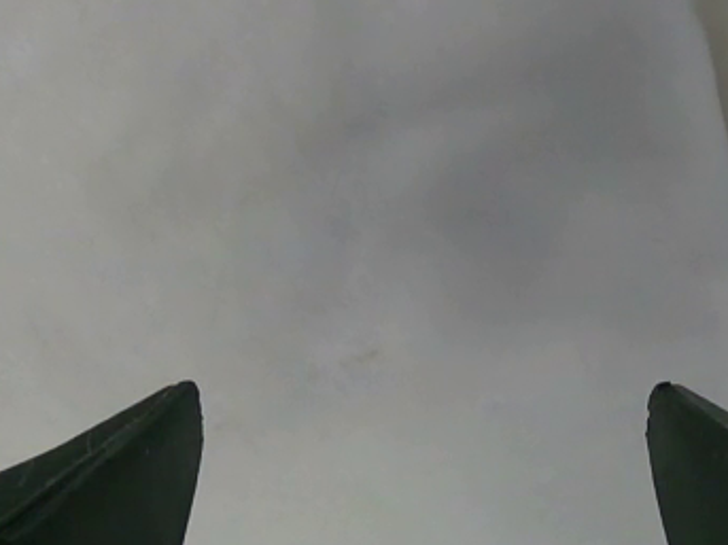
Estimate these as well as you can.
Q: What's nearer the camera in this picture, the spot at (342, 444) or the spot at (565, 15)?
A: the spot at (565, 15)
Q: how far the spot at (134, 310) from the spot at (304, 162)
I need it in cm. A rough figure will do.
A: 6 centimeters
Q: Guess how far the spot at (134, 310) is from the lens. I need it in cm. A rough figure will do.
A: 22 centimeters
Q: Let me know the depth of the spot at (663, 461). I need it in cm. A rough figure will do.
A: 14 centimeters
